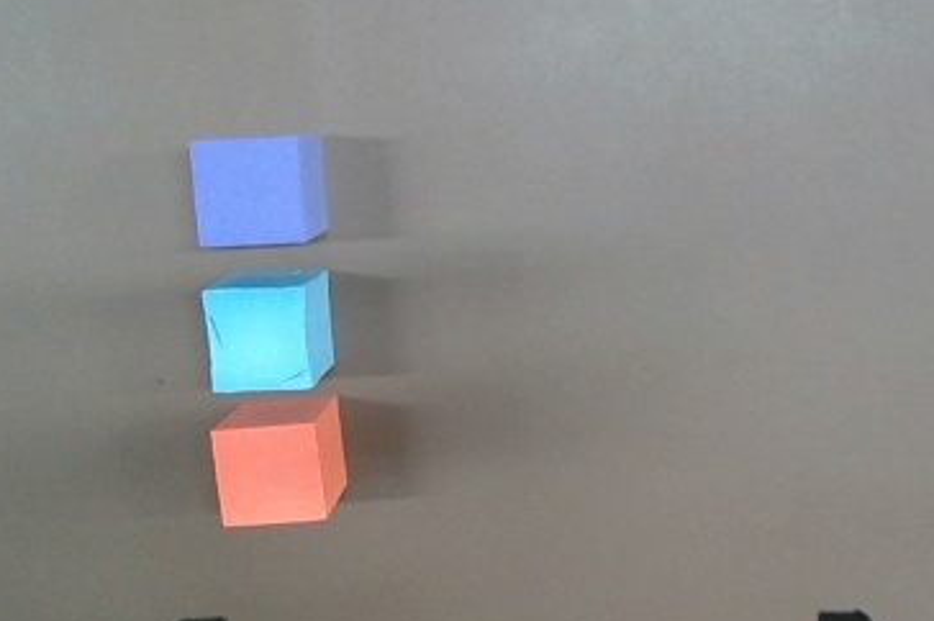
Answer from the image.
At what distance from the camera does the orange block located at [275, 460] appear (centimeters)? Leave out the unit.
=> 58.5
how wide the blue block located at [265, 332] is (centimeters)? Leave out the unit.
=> 7.5
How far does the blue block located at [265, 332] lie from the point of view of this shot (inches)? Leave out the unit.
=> 22.4
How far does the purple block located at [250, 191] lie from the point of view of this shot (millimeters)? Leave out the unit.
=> 558
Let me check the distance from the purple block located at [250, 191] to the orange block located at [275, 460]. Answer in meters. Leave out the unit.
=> 0.159
